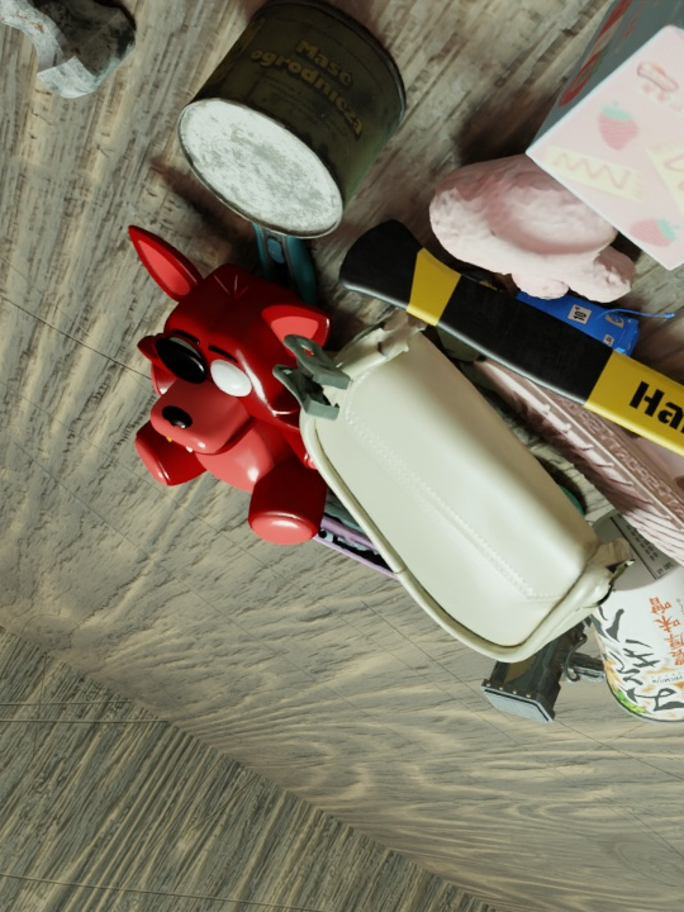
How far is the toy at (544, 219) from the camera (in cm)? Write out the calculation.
Endpoints: (438, 184), (634, 280)
Actual span ≈ 11.1 cm
Apparent span = sqrt((634 - 438)^2 + (280 - 184)^2) = 218 px
Focal length ≈ 1160 px
Depth = focal length * actual span / apparent span = 1160 * 11.1 / 218 = 59.1 cm
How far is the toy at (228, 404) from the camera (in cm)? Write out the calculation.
Endpoints: (130, 226), (312, 537)
Actual span ≈ 24.1 cm
Apparent span = sqrt((312 - 130)^2 + (537 - 226)^2) = 360 px
Depth = focal length * actual span / apparent span = 1160 * 24.1 / 360 = 77.7 cm
